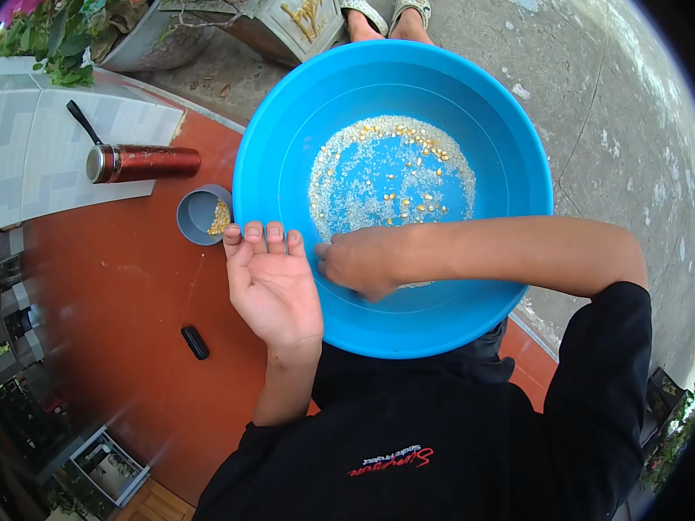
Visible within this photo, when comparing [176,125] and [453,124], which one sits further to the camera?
[176,125]

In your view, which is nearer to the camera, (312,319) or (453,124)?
(312,319)

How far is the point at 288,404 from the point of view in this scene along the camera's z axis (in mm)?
302

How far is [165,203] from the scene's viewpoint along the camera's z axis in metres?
0.581

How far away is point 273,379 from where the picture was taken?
28.0cm

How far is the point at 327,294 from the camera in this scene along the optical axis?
35.4 centimetres

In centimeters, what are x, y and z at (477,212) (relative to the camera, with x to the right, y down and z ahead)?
(20.8, -7.6, 38.3)

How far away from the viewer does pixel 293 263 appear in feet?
0.928

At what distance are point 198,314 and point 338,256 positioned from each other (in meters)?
0.553

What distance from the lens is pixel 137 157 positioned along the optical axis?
0.339 metres

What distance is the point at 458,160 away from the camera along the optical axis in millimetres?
377

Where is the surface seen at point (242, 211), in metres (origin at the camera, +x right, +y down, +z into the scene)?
(-0.126, -0.060, 0.302)

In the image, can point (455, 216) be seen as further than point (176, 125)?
No

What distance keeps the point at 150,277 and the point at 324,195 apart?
2.060 feet

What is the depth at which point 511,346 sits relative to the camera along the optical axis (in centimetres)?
54.2

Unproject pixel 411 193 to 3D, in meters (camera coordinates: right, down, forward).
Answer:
(0.100, -0.103, 0.395)

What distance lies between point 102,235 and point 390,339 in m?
1.031

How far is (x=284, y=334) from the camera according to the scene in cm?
23.5

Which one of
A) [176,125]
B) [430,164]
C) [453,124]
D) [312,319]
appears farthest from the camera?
[176,125]

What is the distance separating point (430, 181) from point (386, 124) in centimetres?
11.4

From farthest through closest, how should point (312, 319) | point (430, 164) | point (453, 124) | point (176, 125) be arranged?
point (176, 125) > point (430, 164) > point (453, 124) > point (312, 319)

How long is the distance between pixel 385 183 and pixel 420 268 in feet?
0.655

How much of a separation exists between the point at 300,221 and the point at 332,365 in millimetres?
233
